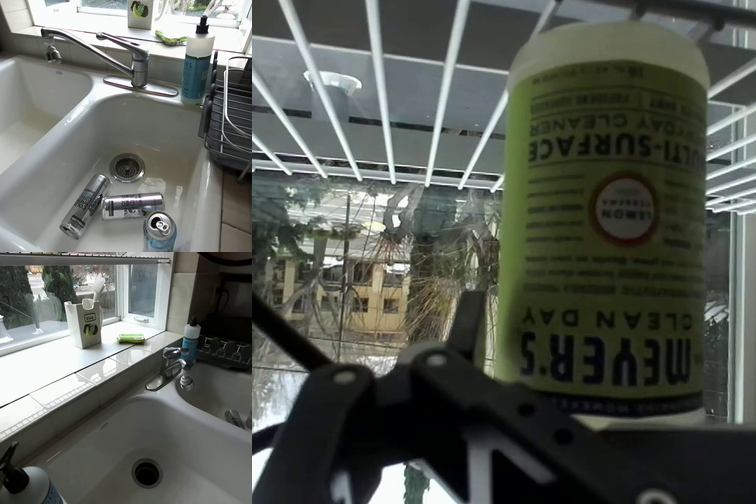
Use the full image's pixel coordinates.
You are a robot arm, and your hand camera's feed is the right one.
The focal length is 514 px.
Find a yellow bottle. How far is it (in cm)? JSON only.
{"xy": [611, 211], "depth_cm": 14.3}
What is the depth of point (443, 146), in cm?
30.0
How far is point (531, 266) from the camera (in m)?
0.150
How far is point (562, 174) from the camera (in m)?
0.149
